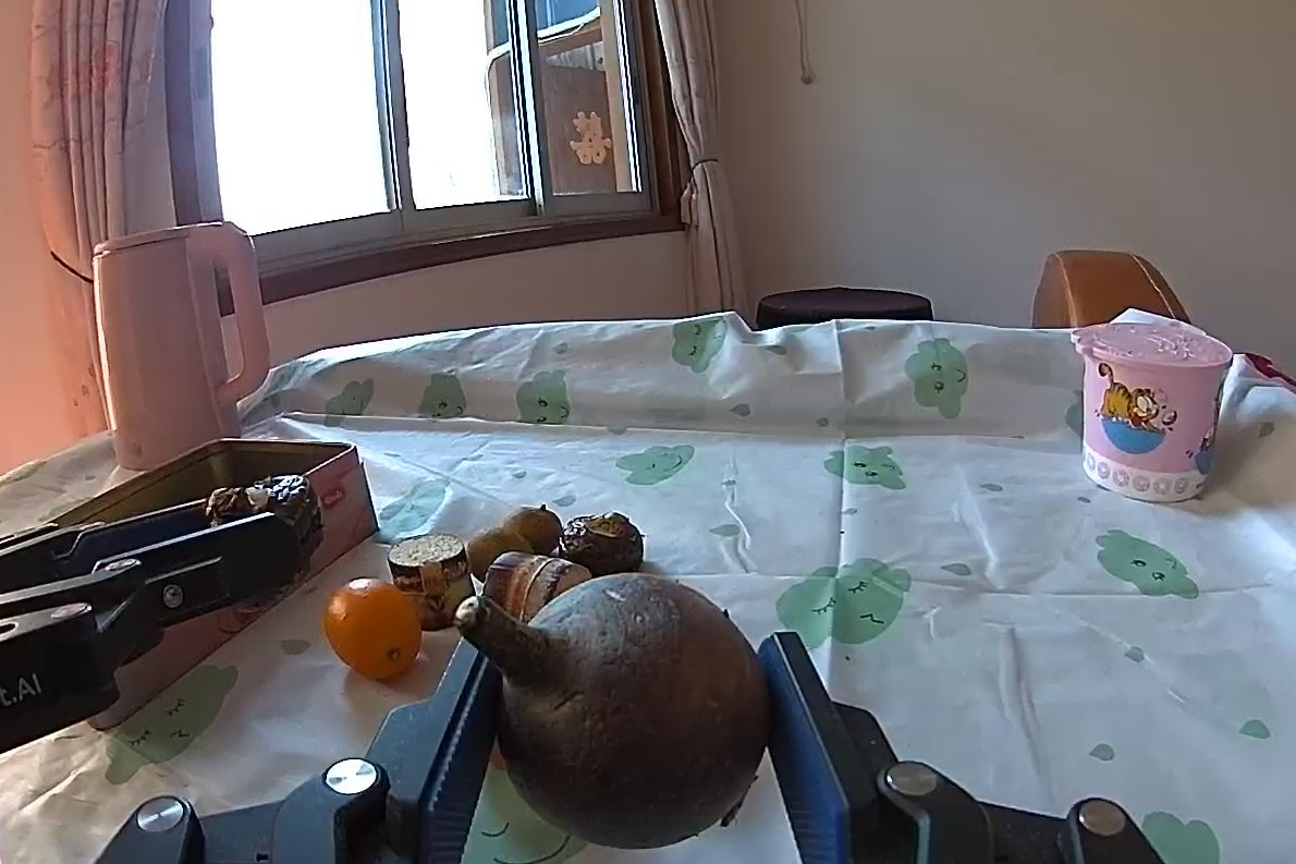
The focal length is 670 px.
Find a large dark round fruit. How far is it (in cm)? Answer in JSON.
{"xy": [632, 734], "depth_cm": 8.9}
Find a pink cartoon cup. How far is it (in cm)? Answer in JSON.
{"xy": [1152, 380], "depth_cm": 26.5}
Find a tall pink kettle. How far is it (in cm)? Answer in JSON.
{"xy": [172, 390], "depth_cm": 49.8}
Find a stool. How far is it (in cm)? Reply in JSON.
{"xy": [795, 306], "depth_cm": 204.6}
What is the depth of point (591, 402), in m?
0.484
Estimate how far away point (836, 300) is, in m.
2.112
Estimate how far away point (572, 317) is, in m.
2.012
